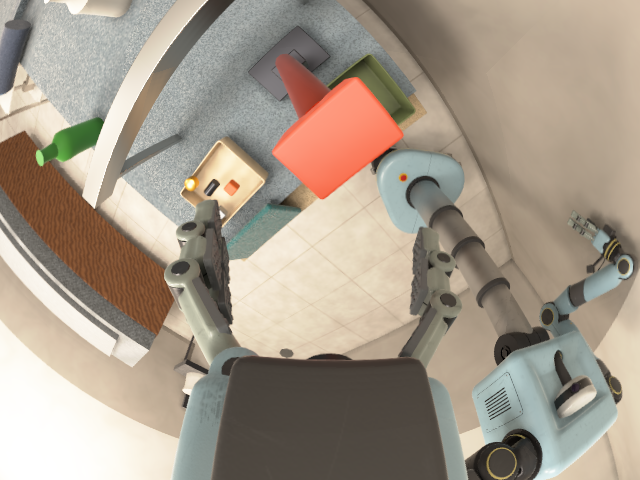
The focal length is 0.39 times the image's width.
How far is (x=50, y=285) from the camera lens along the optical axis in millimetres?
928

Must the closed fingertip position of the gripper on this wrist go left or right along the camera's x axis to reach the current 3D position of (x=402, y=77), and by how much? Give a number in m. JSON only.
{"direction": "right", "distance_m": 0.174}

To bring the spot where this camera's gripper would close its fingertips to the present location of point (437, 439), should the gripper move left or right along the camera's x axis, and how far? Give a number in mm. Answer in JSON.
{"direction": "right", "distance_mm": 16}

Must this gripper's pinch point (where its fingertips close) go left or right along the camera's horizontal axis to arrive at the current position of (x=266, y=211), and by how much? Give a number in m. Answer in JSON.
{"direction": "left", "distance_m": 0.125}

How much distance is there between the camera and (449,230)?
828 millimetres

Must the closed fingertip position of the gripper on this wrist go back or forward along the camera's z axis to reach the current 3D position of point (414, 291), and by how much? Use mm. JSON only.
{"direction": "back", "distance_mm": 36}

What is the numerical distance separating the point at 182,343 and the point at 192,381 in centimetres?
61.4

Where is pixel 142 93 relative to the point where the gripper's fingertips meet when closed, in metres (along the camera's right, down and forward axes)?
(-0.206, -0.167, 0.052)

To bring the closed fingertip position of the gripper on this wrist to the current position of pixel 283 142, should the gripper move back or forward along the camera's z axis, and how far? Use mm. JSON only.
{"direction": "back", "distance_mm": 47}

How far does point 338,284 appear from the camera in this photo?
1940 mm

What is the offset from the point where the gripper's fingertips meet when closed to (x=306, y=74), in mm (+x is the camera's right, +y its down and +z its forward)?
(-11, -123, 13)

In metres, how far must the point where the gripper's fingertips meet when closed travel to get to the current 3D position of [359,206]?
1.427

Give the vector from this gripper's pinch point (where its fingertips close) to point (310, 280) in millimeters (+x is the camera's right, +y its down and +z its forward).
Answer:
(-75, 321, 1768)

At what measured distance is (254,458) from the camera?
2.1 cm

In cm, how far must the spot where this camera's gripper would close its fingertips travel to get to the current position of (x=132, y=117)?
28.7

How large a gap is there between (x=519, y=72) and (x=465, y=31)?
0.724 ft

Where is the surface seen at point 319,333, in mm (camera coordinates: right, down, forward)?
(-5, 940, 2358)

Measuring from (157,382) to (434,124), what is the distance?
3.337m

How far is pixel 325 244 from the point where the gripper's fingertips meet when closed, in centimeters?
156.5

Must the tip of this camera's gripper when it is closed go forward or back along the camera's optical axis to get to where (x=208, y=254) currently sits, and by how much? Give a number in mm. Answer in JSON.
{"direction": "back", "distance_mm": 54}
